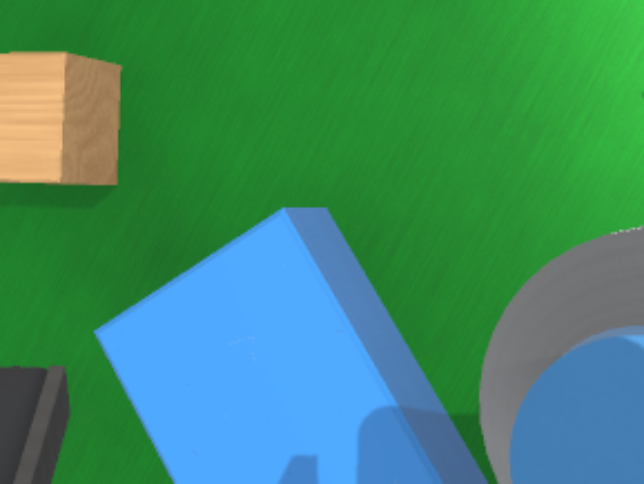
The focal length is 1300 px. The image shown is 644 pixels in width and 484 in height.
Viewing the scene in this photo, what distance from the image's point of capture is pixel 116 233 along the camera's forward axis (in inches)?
12.99

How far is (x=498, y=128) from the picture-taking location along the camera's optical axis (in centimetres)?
30.0

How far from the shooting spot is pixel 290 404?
11.07 inches

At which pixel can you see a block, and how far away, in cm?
(299, 429), 28.1 cm

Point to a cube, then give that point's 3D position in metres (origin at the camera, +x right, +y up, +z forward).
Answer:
(34, 119), at (-0.067, 0.029, 0.302)

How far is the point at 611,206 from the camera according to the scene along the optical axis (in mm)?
293
